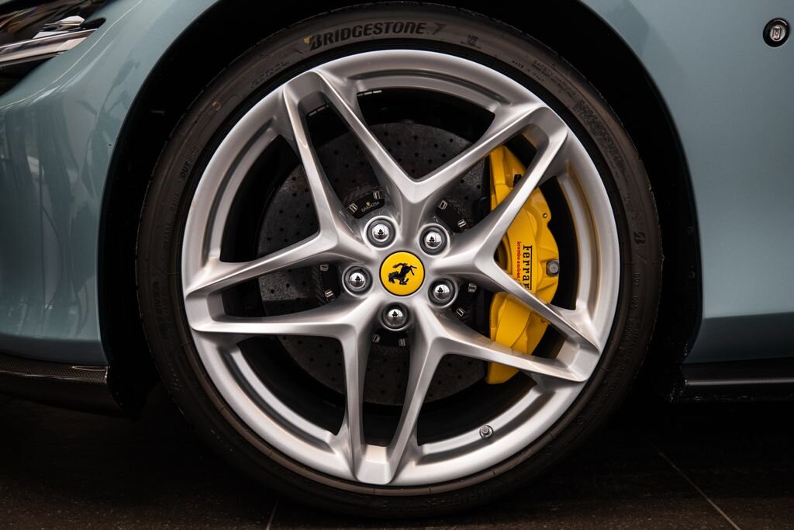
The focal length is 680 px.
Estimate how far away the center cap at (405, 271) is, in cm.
86.8
